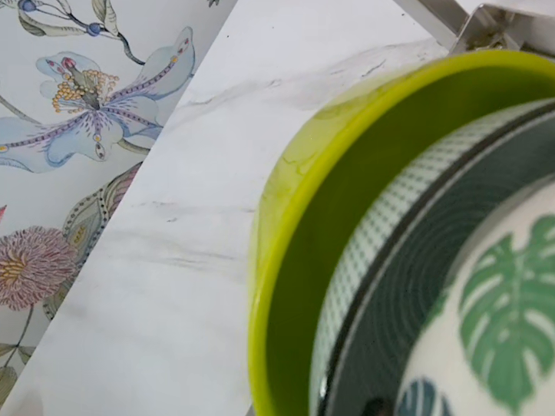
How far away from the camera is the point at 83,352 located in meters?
0.519

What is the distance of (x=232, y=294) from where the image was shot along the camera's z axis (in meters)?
0.367

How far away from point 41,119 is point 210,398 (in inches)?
14.55

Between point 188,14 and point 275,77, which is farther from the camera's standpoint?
point 188,14

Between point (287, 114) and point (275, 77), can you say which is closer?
point (287, 114)

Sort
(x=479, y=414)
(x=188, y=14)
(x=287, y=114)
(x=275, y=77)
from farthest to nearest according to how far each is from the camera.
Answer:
(x=188, y=14) → (x=275, y=77) → (x=287, y=114) → (x=479, y=414)

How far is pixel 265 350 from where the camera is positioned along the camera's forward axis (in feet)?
0.353

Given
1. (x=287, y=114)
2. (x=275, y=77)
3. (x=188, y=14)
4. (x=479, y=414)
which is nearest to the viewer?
(x=479, y=414)

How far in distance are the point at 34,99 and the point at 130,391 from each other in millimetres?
305

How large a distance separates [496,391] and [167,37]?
59.6cm

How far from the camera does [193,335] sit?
15.31 inches

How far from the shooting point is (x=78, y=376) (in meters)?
0.508

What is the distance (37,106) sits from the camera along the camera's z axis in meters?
0.587

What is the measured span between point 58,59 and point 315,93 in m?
0.322

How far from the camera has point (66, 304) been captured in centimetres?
59.5

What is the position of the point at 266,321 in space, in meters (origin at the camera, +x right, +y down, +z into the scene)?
(-0.001, 0.020, 0.105)

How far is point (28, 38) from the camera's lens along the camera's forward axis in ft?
1.830

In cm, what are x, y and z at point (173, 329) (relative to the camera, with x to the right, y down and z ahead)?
(-6.7, 7.8, 41.2)

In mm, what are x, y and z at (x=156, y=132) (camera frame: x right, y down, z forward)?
(-131, -85, 642)

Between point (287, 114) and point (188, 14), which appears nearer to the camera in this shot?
point (287, 114)

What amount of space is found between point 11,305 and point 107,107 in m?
0.227

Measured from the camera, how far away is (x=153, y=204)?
1.704 feet
